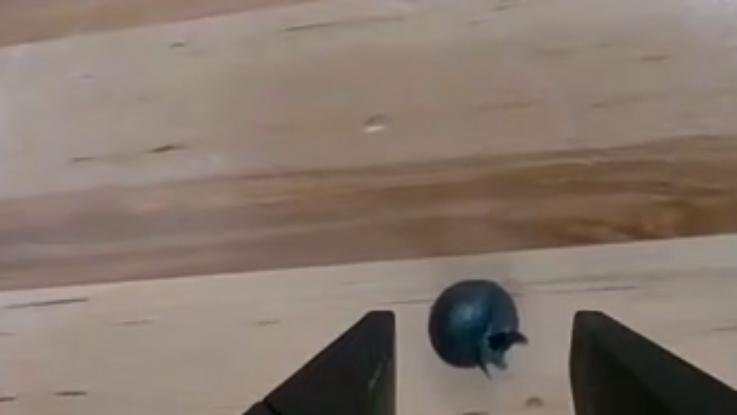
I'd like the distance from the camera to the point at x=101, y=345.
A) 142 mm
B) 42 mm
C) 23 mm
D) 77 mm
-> A)
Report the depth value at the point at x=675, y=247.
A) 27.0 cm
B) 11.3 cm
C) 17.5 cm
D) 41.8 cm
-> B)
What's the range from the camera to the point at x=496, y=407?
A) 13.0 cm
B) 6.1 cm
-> A)
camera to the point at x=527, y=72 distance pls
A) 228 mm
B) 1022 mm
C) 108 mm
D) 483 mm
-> C)
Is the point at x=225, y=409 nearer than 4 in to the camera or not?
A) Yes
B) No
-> B)
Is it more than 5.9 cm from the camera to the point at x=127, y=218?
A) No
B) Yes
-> B)
